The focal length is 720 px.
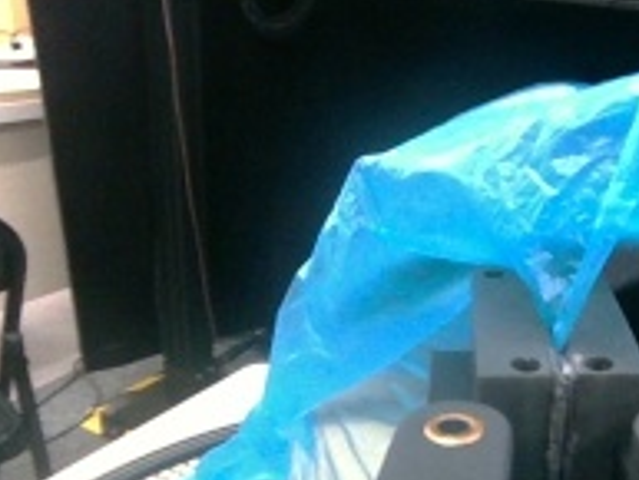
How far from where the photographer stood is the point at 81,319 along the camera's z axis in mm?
1702

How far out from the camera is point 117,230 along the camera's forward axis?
1.657 meters

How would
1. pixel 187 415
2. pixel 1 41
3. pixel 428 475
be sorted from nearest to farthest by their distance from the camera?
pixel 428 475 → pixel 187 415 → pixel 1 41

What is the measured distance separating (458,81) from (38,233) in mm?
995

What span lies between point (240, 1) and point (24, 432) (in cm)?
92.5

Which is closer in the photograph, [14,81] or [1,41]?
[14,81]

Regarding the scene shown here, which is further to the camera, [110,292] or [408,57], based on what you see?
[110,292]

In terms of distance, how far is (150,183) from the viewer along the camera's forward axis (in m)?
1.658

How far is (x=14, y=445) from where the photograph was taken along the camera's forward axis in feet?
3.625

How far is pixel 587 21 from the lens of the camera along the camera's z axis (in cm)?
114.2

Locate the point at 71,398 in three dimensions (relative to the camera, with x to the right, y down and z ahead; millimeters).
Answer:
(-579, 383, 1846)

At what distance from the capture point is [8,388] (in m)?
1.177

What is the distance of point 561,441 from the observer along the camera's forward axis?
0.081 metres

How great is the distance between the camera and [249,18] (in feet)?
5.124

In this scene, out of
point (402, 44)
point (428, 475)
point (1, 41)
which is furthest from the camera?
point (1, 41)

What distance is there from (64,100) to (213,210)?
1.356ft

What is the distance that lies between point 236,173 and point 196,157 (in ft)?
0.324

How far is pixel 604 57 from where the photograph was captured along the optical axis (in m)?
1.143

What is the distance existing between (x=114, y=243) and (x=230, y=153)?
0.316 m

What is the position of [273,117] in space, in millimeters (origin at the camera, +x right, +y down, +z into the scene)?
(-90, -264, 1611)

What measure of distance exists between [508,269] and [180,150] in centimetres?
154.4

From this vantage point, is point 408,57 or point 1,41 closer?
point 408,57

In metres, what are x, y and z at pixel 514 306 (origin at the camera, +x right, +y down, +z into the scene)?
(0.028, 0.009, 0.099)
